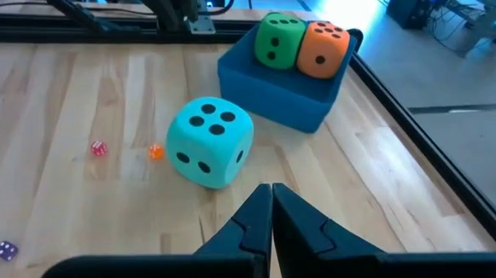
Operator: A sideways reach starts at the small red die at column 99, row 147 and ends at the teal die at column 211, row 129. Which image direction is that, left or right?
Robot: right
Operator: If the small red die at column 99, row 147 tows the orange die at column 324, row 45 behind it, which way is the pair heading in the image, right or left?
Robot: left
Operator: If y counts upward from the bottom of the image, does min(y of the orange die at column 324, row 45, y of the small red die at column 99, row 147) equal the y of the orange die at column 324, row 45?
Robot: no
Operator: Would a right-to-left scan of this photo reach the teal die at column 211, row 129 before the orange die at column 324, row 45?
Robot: no
